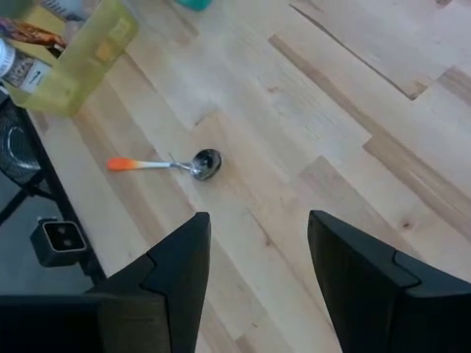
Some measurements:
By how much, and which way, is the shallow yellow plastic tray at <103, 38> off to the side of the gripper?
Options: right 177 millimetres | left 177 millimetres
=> left 177 millimetres
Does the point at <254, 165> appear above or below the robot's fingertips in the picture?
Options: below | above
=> above
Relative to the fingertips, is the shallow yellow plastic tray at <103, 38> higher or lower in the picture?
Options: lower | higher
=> higher
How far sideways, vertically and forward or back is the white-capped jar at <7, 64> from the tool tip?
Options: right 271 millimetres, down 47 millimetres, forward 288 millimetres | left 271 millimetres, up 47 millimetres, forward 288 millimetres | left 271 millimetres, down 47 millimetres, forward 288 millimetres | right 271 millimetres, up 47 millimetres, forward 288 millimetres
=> left 271 millimetres, up 47 millimetres, forward 288 millimetres
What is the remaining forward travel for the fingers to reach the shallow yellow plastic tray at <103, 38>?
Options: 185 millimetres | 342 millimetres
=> 342 millimetres
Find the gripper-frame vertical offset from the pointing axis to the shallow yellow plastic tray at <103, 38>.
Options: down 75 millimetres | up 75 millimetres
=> up 75 millimetres
